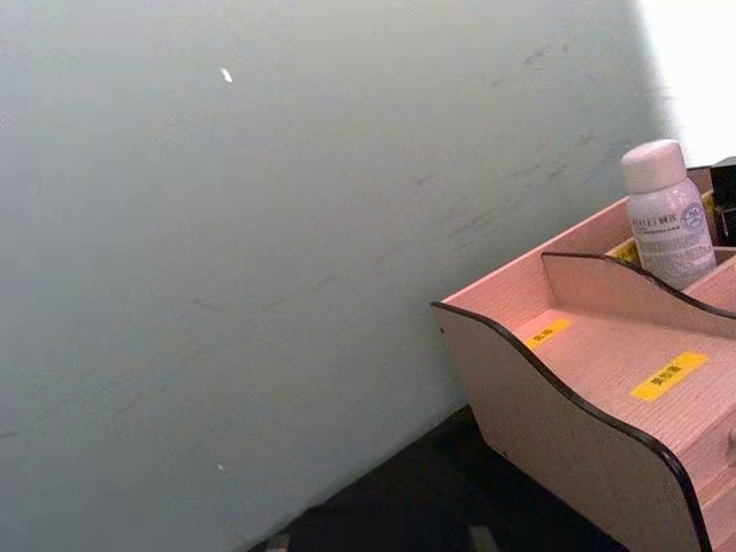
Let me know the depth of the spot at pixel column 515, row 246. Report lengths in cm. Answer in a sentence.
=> Relative to the camera, the spot at pixel column 515, row 246 sits at a depth of 52.6 cm.
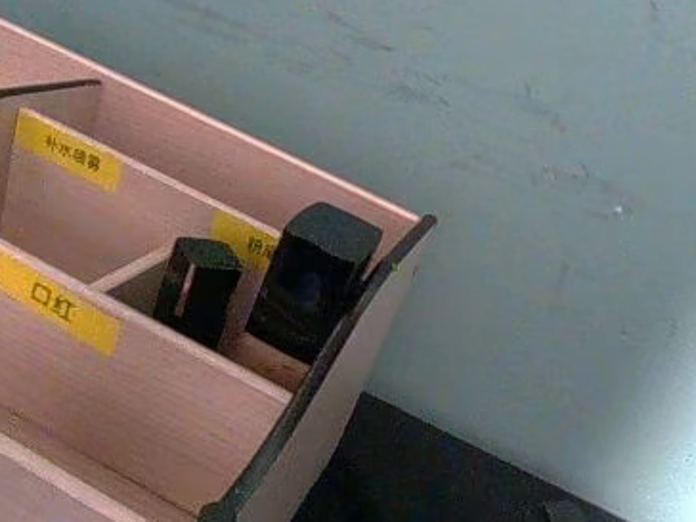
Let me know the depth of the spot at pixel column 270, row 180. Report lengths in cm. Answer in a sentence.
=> Relative to the camera, the spot at pixel column 270, row 180 sits at a depth of 33.0 cm.
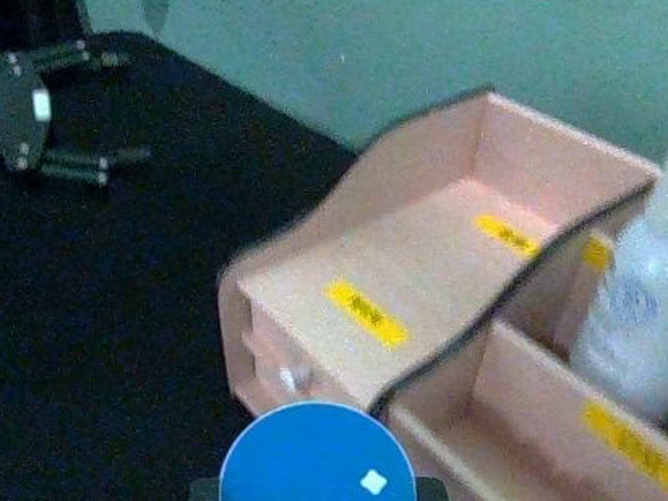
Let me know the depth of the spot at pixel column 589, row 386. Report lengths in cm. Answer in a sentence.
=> Relative to the camera, the spot at pixel column 589, row 386 sits at a depth of 24.3 cm.
